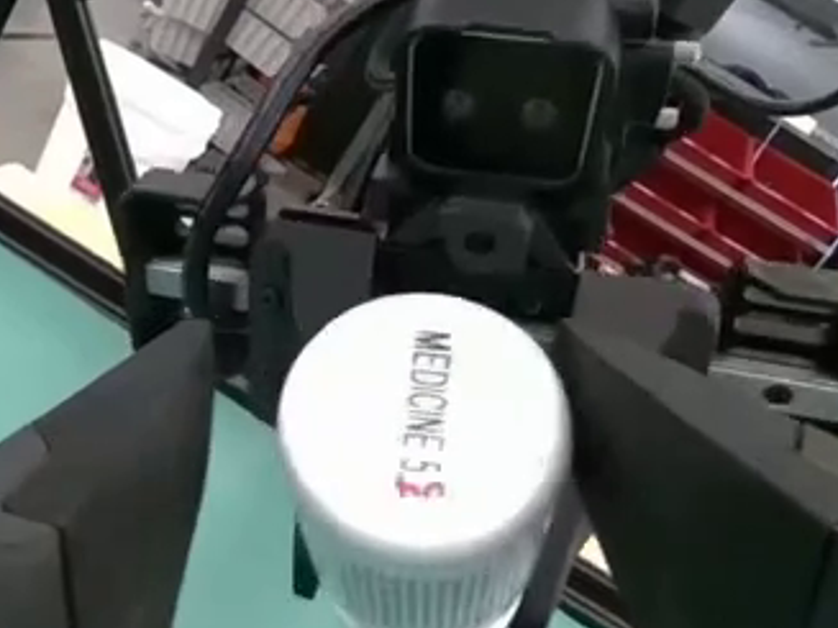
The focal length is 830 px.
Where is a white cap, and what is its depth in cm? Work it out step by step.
Location: (426, 413)
Edge pixels: (290, 479), (562, 479)
Size in the image = 562 - 290 = 272 px
Real size ~ 3.0 cm
Depth = focal length * real size / size in the image = 830 * 3.0 / 272 = 9.2 cm
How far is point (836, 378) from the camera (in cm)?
18.8
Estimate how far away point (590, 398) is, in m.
0.094
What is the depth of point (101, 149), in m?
0.539
